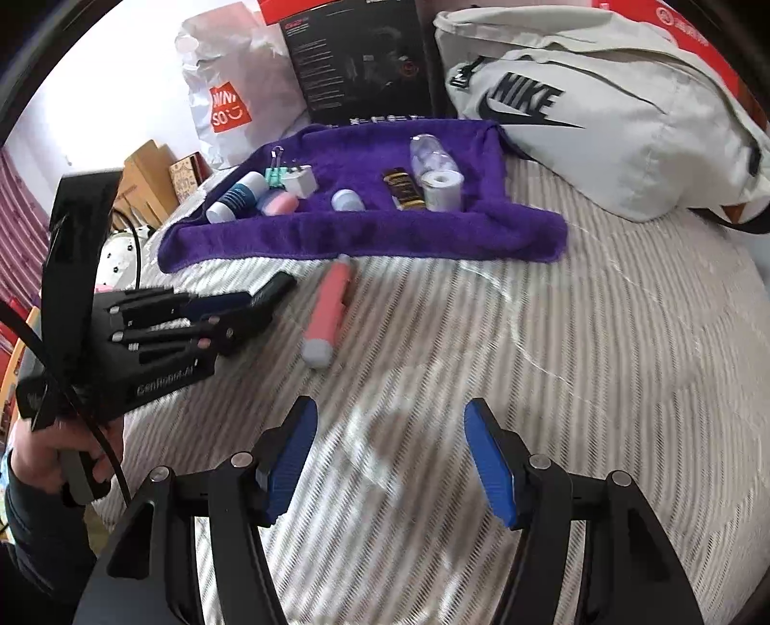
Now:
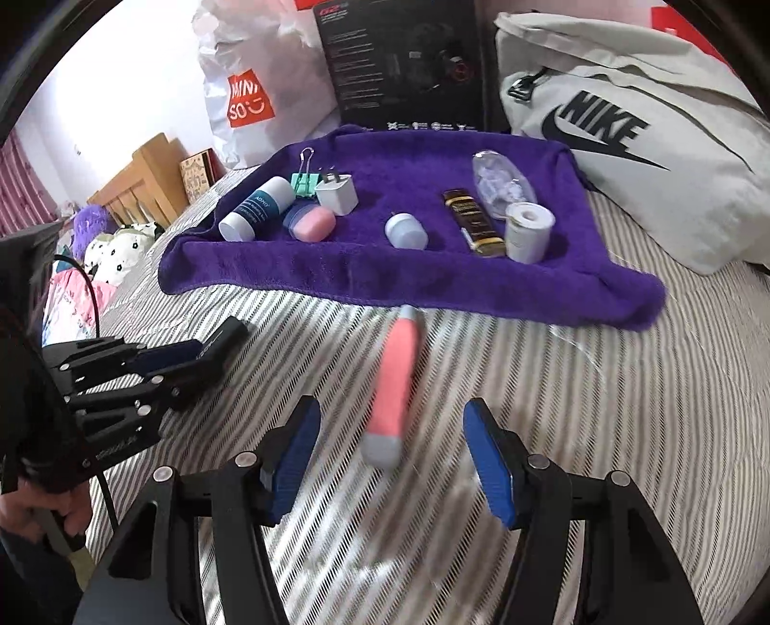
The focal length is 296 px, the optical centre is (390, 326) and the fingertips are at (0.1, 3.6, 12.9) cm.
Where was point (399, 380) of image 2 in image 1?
[330, 305]
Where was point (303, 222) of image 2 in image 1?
[272, 205]
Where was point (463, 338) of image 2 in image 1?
[385, 275]
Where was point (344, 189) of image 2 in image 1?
[305, 176]
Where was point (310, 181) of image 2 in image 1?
[280, 173]
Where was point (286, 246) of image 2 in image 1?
[255, 221]
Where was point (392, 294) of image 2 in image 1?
[333, 247]
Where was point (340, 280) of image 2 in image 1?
[295, 242]
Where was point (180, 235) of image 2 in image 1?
[176, 223]
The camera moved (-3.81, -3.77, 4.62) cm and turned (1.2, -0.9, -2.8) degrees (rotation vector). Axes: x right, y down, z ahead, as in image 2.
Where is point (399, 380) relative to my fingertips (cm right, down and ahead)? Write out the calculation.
Match in image 1: (330, 305)
Lens distortion: small
Without the rotation = (330, 305) rotated by (-1.2, 0.9, 2.8) degrees = (336, 308)
Shift in y = 308 − 380 = -72 px
Pixels from centre = 308 − 326 = -18 px
Depth = (focal length × move down − pixels from centre × move ahead) / shift = (296 × (-3.77) − (-18) × 4.62) / (-72) = (-1115.92 − (-83.16)) / (-72) = -1032.76 / (-72) = 14.3 cm
Right of the camera = (x − centre x) × depth / focal length = (399 − 390) × 14.3 / 296 = 0.4 cm
Down from the camera = (y − centre y) × depth / focal length = (380 − 326) × 14.3 / 296 = 2.6 cm
From the fingertips = (right, down, depth) − fingertips = (0.4, 2.6, 14.3) − (0.1, 3.6, 12.9) = (0.3, -1.0, 1.4) cm
Would closing now pinch that exact spot? no
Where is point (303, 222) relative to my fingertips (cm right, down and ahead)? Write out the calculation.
Match in image 1: (272, 205)
Lens distortion: too large to triangulate
Depth by eye ≈ 21.4 cm
Right of the camera ≈ -6.8 cm
Down from the camera ≈ -8.1 cm
From the fingertips = (right, down, depth) − fingertips = (-6.8, -8.1, 21.4) − (0.1, 3.6, 12.9) = (-6.9, -11.7, 8.5) cm
Would closing now pinch that exact spot? no
